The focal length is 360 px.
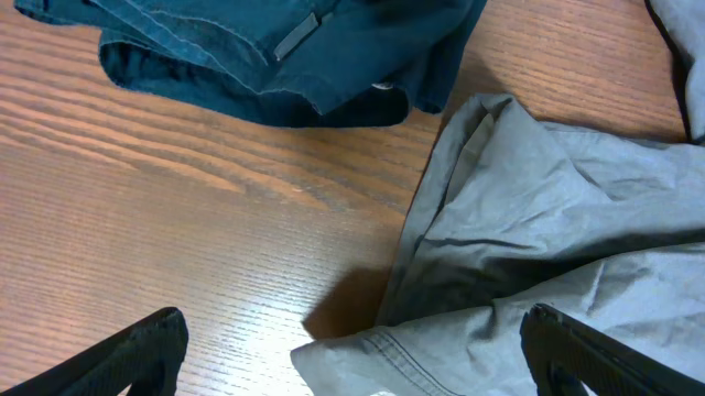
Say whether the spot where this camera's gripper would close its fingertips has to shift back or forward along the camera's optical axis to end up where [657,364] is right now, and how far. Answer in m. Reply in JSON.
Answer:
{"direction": "back", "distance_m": 0.033}

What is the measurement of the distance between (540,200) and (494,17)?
14.0 centimetres

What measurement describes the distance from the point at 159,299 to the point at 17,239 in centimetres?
10.4

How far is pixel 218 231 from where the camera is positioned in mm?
247

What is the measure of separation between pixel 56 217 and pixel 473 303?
0.955 ft

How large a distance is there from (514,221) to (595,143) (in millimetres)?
89

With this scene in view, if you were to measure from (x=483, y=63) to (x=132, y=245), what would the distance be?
0.913 feet

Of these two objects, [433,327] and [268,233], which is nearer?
[433,327]

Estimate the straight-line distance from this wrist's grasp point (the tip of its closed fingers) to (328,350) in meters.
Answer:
0.11

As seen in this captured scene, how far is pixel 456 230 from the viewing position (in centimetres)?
24.5

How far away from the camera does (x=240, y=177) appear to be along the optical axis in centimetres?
24.9

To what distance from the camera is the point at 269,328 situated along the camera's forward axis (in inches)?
9.65

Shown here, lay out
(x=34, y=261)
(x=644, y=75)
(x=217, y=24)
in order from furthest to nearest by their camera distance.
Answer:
(x=644, y=75), (x=34, y=261), (x=217, y=24)

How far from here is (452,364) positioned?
0.19 metres

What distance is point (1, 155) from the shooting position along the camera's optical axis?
0.24 m

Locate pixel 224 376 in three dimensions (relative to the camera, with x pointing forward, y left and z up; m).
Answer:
(0.243, 0.090, -0.122)

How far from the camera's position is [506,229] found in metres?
0.24

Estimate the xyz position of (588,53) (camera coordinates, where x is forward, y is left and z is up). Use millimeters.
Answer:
(262, -173, 108)

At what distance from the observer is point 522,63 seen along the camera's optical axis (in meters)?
0.26

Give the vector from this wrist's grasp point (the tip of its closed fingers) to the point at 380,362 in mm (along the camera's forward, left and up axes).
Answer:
(93, -14, -53)

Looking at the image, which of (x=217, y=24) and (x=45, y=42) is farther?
(x=45, y=42)

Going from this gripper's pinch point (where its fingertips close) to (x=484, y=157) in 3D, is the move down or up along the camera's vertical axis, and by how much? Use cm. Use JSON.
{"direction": "up", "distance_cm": 5.8}

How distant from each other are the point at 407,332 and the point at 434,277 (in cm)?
6.4

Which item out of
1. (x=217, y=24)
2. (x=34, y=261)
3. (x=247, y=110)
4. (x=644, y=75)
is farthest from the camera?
(x=644, y=75)

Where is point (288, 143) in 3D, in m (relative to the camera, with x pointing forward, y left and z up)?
(0.251, 0.047, 0.039)

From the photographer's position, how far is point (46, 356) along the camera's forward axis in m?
0.24

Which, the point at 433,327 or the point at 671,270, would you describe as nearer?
the point at 433,327
